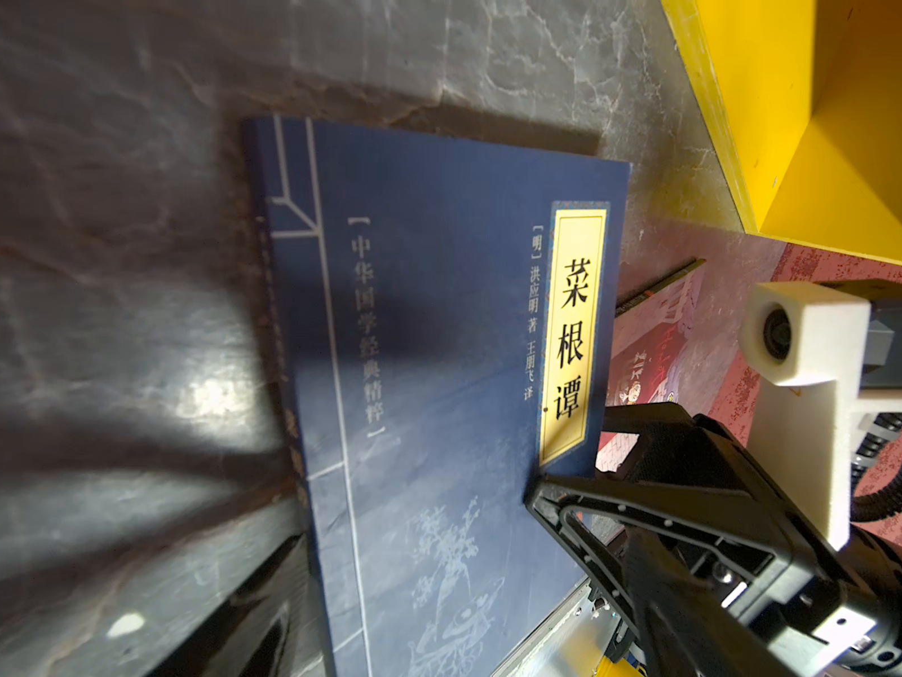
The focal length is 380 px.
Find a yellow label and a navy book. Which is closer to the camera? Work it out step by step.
Yellow label: at (579, 224), depth ≈ 13.2 cm
Navy book: at (440, 252), depth ≈ 9.6 cm
Depths: 9.6 < 13.2
Closer: navy book
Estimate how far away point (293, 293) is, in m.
0.075
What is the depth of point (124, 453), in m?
0.077
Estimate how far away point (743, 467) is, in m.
0.168
